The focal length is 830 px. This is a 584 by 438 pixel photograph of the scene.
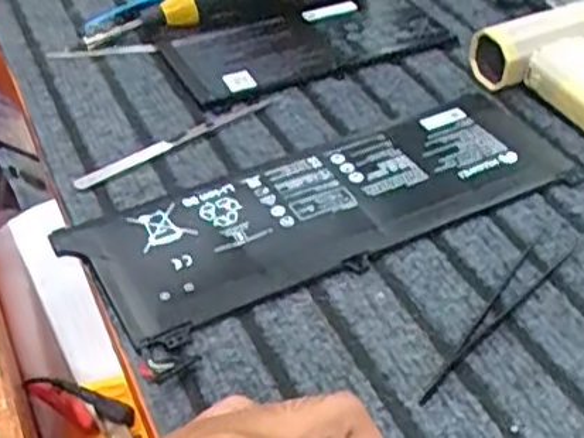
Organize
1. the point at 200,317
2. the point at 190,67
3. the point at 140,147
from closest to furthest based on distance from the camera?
the point at 200,317, the point at 140,147, the point at 190,67

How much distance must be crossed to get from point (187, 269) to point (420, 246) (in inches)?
4.56

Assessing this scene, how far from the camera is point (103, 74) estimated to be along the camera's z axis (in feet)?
1.74

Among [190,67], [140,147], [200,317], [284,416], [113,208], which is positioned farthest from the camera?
[190,67]

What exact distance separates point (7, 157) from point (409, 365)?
17.16 inches

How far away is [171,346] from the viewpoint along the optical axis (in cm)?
36.1

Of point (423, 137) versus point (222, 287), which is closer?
point (222, 287)

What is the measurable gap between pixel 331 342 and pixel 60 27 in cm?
34.2

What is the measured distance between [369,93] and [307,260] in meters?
0.16

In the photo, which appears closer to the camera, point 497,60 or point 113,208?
point 113,208

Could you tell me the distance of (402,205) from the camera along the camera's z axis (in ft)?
1.41

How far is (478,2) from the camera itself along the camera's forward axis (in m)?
0.62

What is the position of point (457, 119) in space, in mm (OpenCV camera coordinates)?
(98, -59, 487)

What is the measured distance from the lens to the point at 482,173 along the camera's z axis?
0.45 meters

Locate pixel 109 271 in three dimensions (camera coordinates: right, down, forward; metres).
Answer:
(-0.086, 0.025, 0.392)

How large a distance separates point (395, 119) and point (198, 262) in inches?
6.56

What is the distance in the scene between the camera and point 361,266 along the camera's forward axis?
1.308ft

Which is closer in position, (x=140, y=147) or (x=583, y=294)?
(x=583, y=294)

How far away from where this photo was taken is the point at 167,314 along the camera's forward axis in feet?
1.22

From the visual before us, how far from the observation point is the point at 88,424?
1.484ft

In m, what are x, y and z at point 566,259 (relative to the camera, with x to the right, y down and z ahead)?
(0.134, 0.020, 0.403)

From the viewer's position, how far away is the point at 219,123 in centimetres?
49.4

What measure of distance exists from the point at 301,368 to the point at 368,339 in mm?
33
